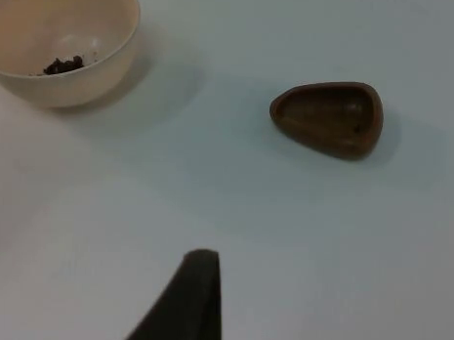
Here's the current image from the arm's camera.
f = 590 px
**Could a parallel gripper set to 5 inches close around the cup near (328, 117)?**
Yes

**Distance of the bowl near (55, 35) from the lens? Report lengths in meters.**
Around 0.578 meters

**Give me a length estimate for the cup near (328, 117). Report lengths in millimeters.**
Around 91 millimeters

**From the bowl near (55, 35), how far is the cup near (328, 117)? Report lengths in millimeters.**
Around 276 millimeters

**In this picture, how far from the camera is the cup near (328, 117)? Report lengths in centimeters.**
Around 51.5 centimeters

